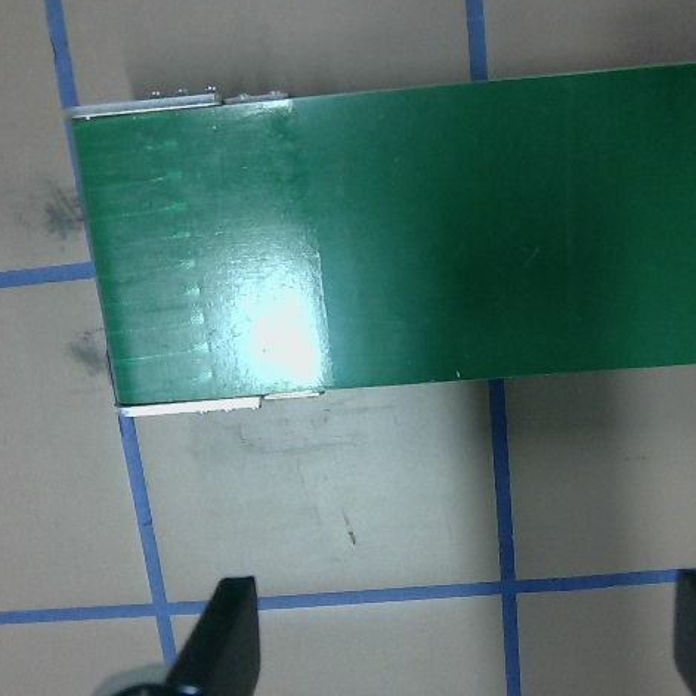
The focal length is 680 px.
<question>Would a 13 cm advance of the TCP along its approach vector fall short of the green conveyor belt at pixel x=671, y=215? (yes/no)</question>
<answer>yes</answer>
<question>If you want to line up with the green conveyor belt, is it a left or a right move? Tell me briefly.</question>
<answer>Right, I think.</answer>
